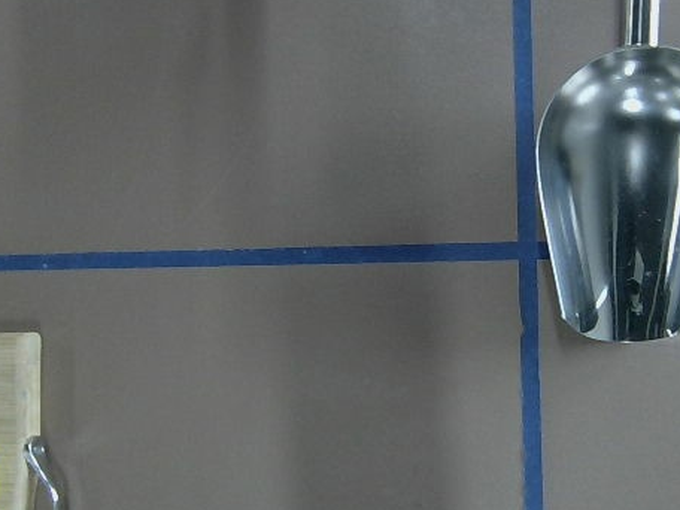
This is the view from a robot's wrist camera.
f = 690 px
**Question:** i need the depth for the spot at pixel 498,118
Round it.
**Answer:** ~38 centimeters

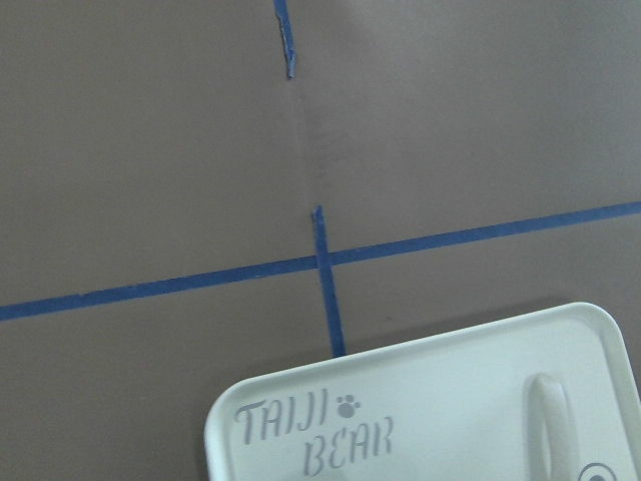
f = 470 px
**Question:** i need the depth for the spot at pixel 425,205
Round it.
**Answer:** ~36 centimeters

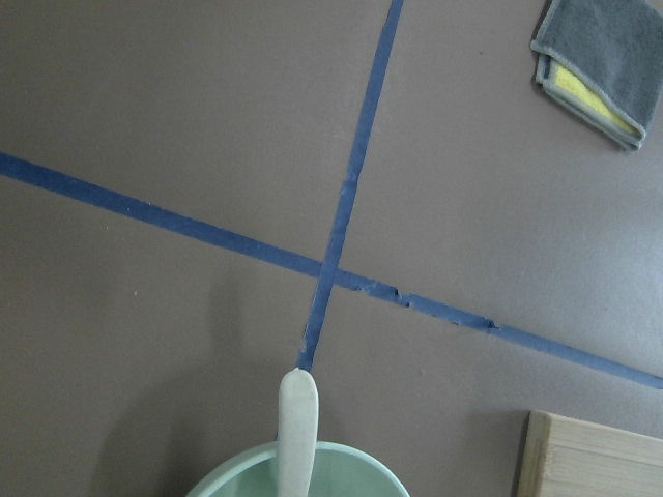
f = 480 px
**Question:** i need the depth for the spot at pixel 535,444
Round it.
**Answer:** ~33 centimeters

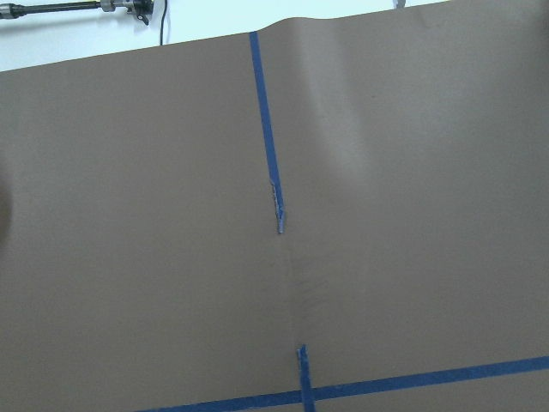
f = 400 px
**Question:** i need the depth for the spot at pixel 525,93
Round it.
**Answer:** ~42 centimeters

